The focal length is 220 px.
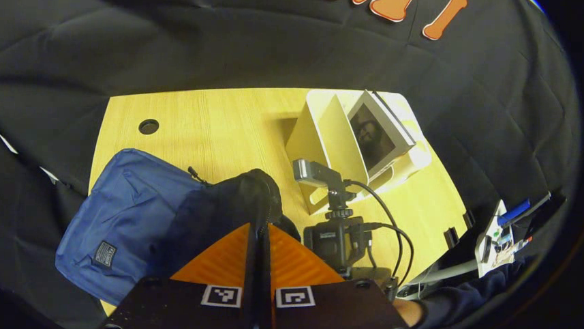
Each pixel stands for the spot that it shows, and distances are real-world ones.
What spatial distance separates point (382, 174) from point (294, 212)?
24.1 cm

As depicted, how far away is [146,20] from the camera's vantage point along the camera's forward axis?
28.5 centimetres

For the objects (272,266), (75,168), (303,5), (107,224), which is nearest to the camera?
(272,266)

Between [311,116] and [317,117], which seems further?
[317,117]

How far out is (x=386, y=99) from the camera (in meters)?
0.56

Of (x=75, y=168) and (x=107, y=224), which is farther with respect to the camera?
(x=75, y=168)

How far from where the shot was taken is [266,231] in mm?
134

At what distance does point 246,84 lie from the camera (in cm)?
62.7

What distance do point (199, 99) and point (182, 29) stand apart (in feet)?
0.91

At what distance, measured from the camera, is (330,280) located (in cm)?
8.7

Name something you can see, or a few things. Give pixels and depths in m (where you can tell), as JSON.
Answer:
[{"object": "wooden counter", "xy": [214, 127], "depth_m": 0.562}, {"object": "blue schoolbag", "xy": [129, 223], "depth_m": 0.268}, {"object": "pale bookshelf", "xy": [326, 145]}]

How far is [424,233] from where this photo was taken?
59.7 cm

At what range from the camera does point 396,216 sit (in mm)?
600

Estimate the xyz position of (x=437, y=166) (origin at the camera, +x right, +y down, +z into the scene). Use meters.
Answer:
(0.632, 0.031, 0.795)

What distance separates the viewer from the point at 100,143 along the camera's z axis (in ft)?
1.36

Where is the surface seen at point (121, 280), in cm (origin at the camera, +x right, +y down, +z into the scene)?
(-24.2, 22.0, 21.3)

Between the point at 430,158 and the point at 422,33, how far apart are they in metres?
0.49

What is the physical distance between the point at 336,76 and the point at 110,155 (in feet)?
2.51
